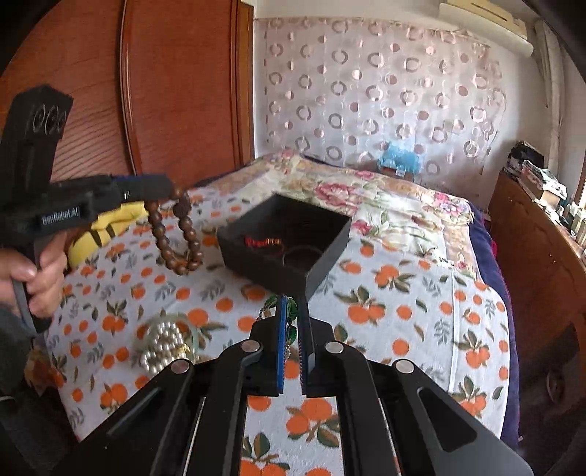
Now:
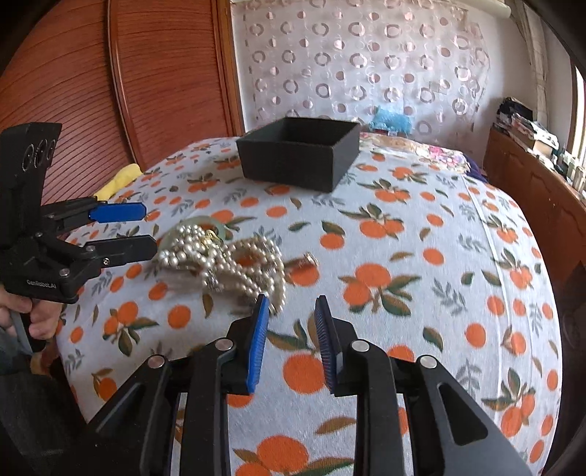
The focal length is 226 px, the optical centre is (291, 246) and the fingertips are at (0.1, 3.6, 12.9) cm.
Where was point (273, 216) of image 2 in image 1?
[243, 329]
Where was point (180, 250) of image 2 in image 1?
[159, 355]
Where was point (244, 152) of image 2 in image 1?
[225, 251]
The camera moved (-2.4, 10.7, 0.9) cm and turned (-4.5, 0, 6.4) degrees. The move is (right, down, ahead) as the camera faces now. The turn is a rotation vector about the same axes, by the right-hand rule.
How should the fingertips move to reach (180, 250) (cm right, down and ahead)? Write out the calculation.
Match in image 1: (159, 355)
Lens distortion: too large to triangulate
Estimated depth ≈ 17.0 cm
Right of the camera ≈ -9.2 cm
Down from the camera ≈ 0.3 cm
Offset = (right, down, depth) - fingertips = (-9.2, 0.3, 17.0) - (0.1, 3.6, 12.9) = (-9.3, -3.3, 4.1) cm
Would closing now pinch that exact spot? no
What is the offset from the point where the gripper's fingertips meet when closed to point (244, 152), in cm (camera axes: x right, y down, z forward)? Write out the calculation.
Match in image 1: (225, 251)
Lens distortion: too large to triangulate
Estimated depth ≈ 26.1 cm
Right of the camera ≈ -5.9 cm
Down from the camera ≈ -11.8 cm
Offset = (right, down, depth) - fingertips = (-5.9, -11.8, 26.1) - (0.1, 3.6, 12.9) = (-6.0, -15.4, 13.2) cm
Would closing now pinch that exact spot? no
